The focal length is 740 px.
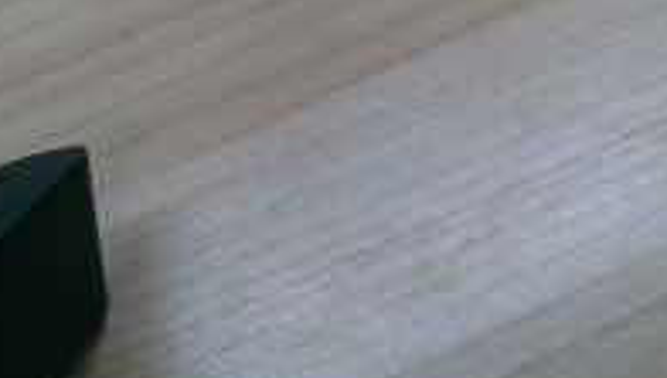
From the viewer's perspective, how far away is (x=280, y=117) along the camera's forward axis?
121 mm

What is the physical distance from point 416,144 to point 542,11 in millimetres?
34

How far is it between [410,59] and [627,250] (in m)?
0.047

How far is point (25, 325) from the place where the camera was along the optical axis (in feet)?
0.256

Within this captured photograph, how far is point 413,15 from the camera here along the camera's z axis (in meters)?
0.128

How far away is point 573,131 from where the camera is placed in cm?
11.8

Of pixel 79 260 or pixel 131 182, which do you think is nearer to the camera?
pixel 79 260

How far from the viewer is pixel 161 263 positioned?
0.114 meters

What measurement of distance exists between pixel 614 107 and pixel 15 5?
0.106m

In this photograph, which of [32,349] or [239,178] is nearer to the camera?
[32,349]

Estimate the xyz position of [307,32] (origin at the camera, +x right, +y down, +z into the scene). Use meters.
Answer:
(-0.004, -0.027, 0.127)

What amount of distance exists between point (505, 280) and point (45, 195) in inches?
2.54

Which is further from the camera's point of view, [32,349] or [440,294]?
[440,294]

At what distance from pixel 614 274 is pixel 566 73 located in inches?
1.36

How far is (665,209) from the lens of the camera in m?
0.112

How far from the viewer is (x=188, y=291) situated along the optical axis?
0.367 feet

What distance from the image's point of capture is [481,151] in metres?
0.117

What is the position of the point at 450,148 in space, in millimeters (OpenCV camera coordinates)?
(19, -7, 118)

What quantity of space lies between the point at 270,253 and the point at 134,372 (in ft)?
0.083

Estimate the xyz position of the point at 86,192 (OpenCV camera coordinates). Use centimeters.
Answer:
(-2.9, 0.0, 8.9)

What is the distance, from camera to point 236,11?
0.130m
